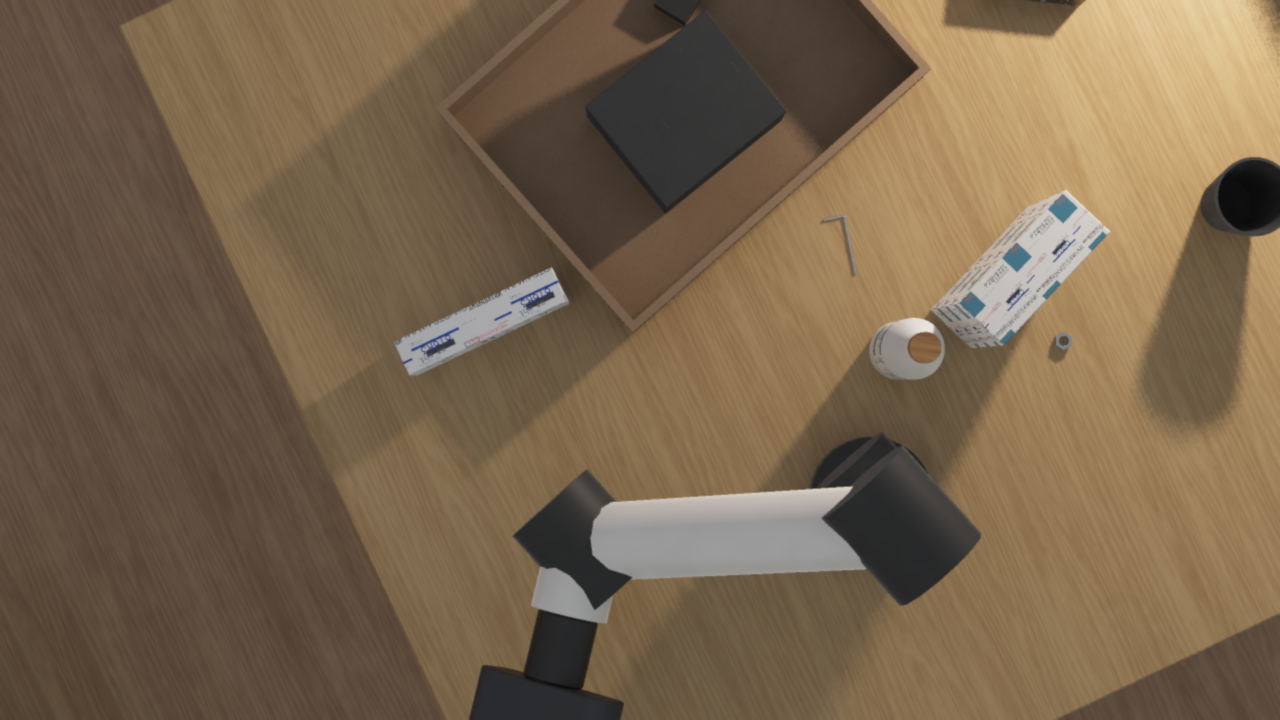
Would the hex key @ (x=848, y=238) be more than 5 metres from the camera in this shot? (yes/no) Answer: no
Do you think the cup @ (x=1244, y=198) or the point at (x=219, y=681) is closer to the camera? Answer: the cup @ (x=1244, y=198)
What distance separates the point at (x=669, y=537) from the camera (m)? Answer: 2.15 metres
